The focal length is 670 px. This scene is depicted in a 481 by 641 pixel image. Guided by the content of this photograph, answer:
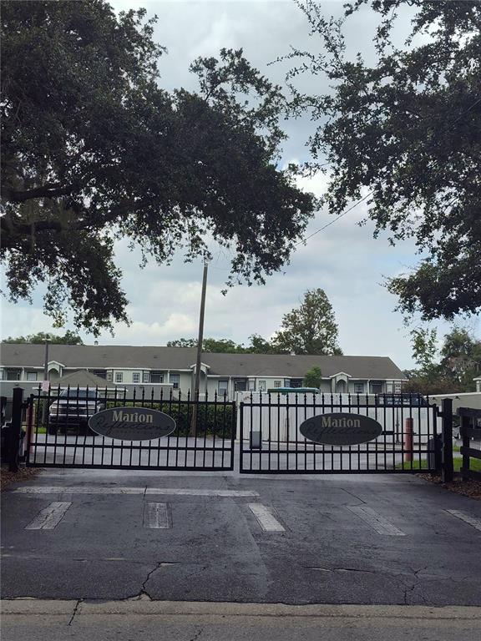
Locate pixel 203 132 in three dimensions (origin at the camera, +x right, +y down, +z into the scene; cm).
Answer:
(-73, -371, 1312)

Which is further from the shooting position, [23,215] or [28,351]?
[28,351]

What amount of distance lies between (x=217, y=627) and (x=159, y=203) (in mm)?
9094

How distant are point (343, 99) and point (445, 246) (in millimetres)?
4292

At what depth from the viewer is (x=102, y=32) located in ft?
44.1

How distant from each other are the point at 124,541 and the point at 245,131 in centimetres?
874

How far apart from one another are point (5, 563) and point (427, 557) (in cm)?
460

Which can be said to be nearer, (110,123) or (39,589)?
(39,589)

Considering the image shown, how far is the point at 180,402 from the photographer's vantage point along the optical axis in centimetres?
1148

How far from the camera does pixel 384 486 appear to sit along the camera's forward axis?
1306 cm

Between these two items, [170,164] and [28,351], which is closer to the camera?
[170,164]

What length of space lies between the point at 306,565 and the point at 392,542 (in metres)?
1.71

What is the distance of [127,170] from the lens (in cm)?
1238

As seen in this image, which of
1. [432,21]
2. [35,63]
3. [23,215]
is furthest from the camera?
[23,215]

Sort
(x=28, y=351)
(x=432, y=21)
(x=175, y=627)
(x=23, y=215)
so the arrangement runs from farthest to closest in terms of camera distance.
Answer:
(x=28, y=351) → (x=23, y=215) → (x=432, y=21) → (x=175, y=627)

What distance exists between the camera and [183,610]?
571cm

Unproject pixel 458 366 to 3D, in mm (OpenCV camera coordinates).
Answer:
(20787, 4412, 63344)

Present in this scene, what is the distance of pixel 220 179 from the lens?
13281 millimetres

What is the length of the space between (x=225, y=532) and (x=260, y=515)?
4.23 ft

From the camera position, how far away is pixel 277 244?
1477 centimetres

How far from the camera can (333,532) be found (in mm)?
8727

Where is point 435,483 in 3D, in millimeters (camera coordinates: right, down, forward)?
(3850, 3224, 13141)

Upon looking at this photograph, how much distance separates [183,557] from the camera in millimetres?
7285
